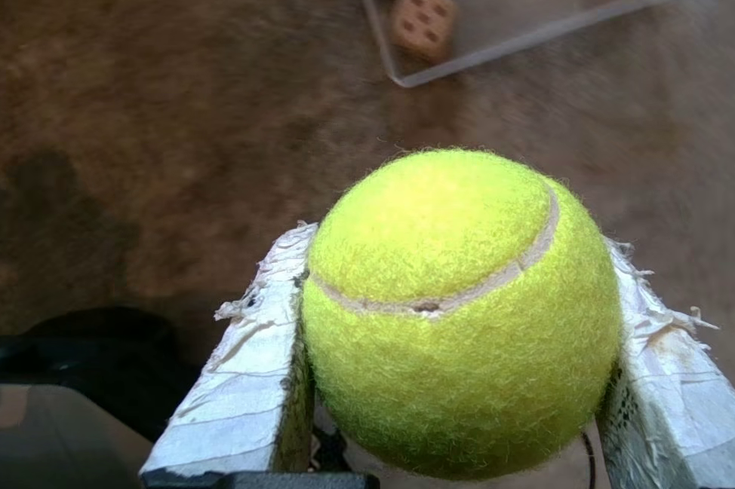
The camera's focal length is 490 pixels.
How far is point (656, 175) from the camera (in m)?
0.49
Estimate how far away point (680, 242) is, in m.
0.50
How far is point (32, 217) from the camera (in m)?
0.53
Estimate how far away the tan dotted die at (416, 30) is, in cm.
42.6
